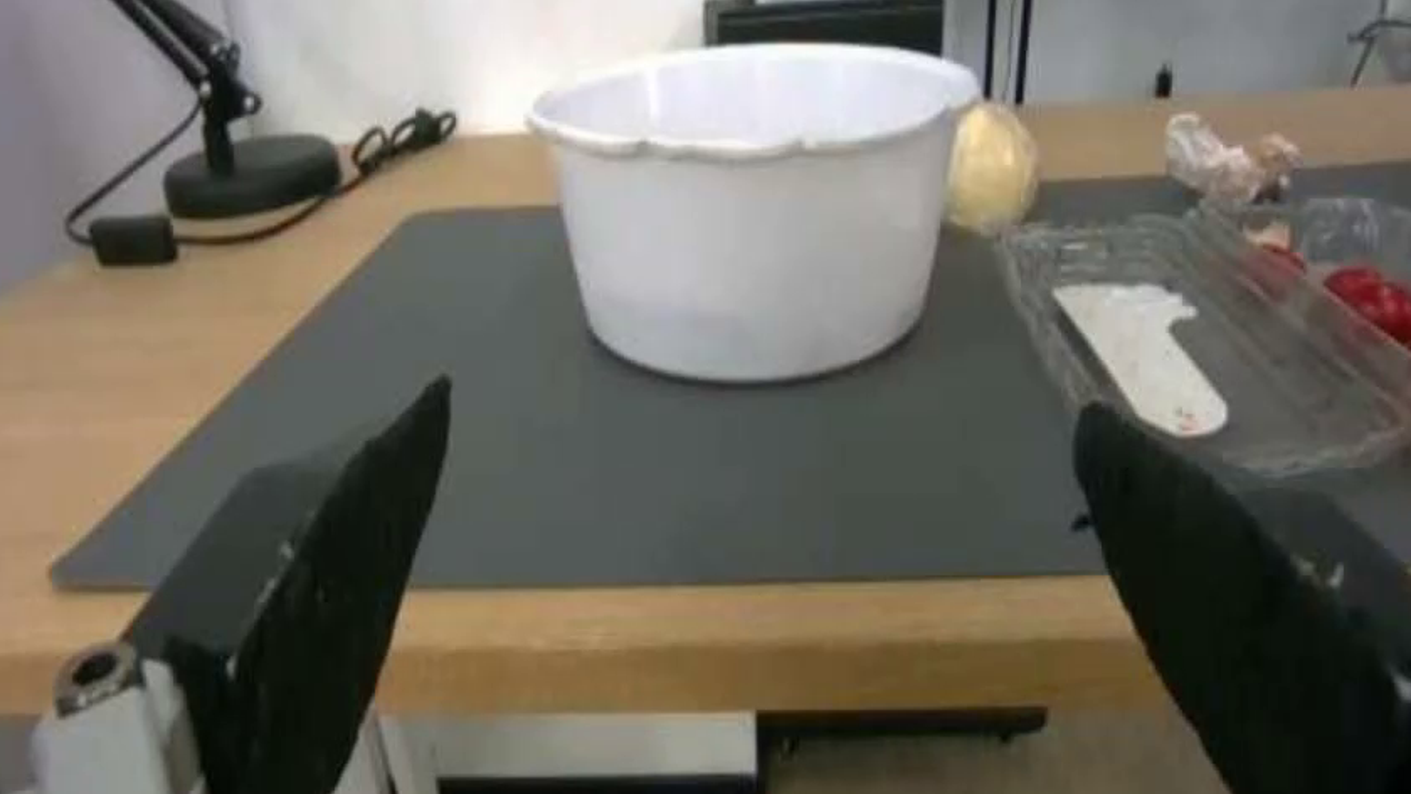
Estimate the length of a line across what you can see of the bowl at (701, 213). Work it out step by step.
Physical span ≈ 18.0 cm
Edges: (562, 213), (942, 213)
Span in the image = 942 - 562 = 380 px
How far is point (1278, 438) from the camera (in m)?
0.319
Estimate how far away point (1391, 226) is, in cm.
42.9
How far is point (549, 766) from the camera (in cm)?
126.1
